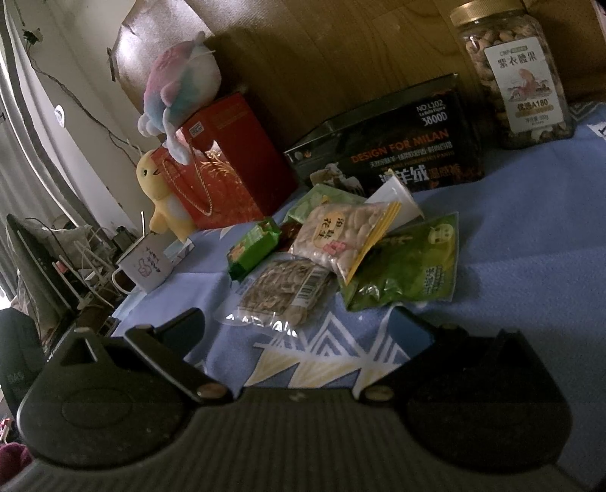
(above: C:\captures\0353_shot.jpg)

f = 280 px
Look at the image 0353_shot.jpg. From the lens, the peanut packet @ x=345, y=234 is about 0.19m away.
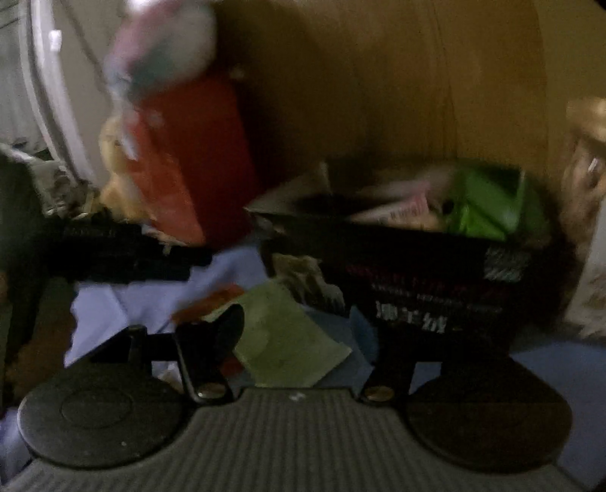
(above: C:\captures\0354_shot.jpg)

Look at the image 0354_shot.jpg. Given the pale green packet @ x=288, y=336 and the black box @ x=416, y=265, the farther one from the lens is the pale green packet.
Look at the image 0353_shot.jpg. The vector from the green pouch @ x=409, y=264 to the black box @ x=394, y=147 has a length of 0.12m.
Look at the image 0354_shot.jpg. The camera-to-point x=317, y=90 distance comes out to 0.26m.
